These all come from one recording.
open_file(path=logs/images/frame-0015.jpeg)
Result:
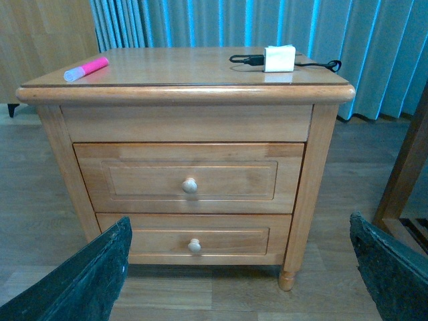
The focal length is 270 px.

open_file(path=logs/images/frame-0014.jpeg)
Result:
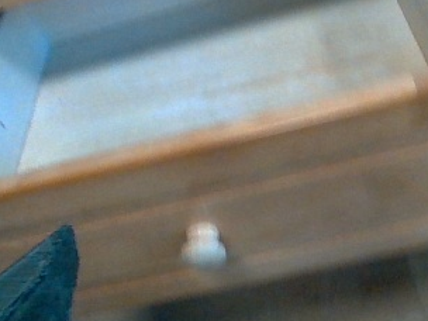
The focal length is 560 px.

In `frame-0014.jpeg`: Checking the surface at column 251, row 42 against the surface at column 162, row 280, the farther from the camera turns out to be the surface at column 251, row 42.
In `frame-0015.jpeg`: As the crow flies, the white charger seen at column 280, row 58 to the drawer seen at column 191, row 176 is 239 millimeters.
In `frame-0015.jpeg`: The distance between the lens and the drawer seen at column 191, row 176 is 451 millimeters.
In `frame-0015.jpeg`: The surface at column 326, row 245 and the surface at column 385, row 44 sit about 1153 millimeters from each other.
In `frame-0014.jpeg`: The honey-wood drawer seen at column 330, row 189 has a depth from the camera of 302 millimeters.
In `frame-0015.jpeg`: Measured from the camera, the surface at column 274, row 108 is 383 millimeters away.
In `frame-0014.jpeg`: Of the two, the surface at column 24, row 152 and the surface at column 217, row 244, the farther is the surface at column 24, row 152.
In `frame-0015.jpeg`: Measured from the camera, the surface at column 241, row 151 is 423 millimeters away.
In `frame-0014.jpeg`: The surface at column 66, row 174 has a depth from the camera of 287 millimeters.
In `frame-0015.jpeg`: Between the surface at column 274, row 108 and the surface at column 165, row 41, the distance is 1191 millimeters.
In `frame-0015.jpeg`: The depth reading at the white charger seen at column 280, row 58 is 418 millimeters.
